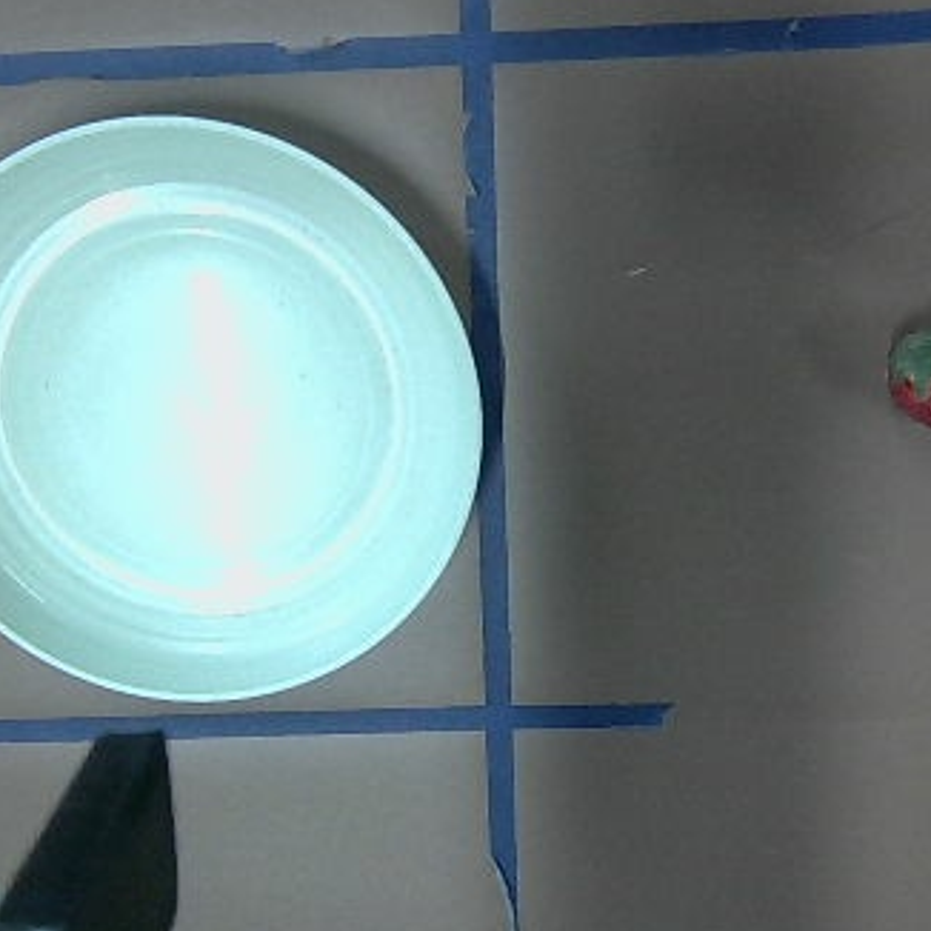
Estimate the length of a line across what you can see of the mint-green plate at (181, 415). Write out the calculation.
True span ≈ 19.8 cm
Edge pixels: (181, 118), (181, 698)
Span in the image = 698 − 118 = 580 px
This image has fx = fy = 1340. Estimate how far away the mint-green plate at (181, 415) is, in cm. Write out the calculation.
Distance from the camera = focal length × true span ÷ span in the image = 1340 × 19.8 ÷ 580 = 45.7 cm
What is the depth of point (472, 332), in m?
0.451
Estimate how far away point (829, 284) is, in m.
0.443
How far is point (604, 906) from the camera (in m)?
0.516
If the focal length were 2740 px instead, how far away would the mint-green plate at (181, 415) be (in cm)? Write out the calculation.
Distance from the camera = focal length × true span ÷ span in the image = 2740 × 19.8 ÷ 580 = 93.5 cm
